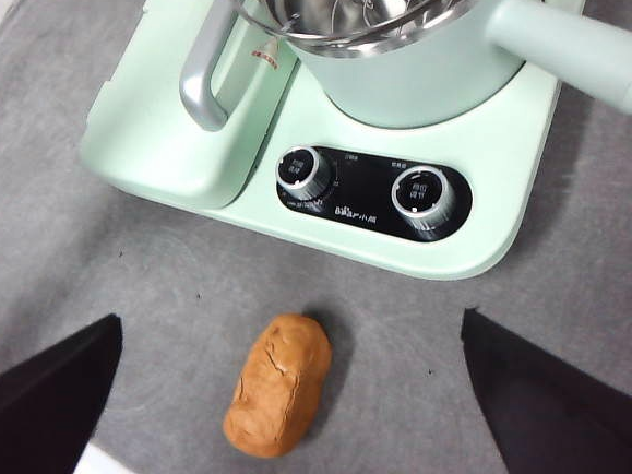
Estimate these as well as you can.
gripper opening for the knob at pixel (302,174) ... 3.7 cm.
